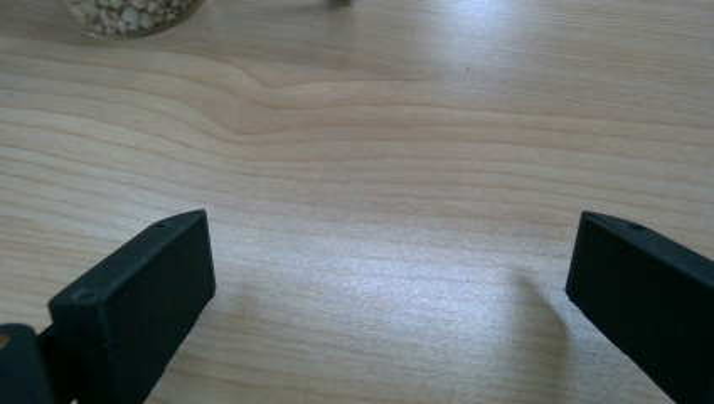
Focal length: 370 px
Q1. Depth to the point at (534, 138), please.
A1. Around 13.2cm.

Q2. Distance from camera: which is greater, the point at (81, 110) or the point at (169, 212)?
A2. The point at (81, 110) is farther.

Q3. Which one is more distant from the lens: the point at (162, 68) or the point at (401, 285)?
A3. The point at (162, 68) is deeper.

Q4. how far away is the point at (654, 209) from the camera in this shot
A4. About 11.8cm.

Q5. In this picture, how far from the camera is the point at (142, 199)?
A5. Close to 12.2cm.

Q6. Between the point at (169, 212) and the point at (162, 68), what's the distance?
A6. Somewhere around 7.2cm.

